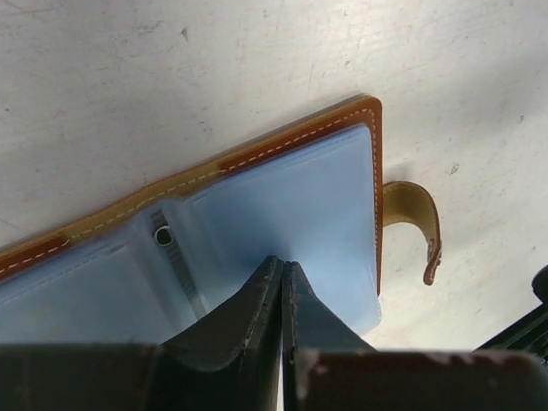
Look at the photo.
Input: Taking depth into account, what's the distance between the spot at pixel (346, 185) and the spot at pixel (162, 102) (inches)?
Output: 2.5in.
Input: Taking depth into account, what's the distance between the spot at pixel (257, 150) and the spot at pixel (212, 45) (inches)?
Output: 1.3in.
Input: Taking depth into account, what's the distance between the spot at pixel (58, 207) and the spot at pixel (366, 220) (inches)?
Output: 3.8in.
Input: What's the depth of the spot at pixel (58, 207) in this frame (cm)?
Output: 11.0cm.
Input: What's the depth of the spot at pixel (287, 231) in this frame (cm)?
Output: 14.0cm.
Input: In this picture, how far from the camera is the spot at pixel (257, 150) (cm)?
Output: 12.8cm.
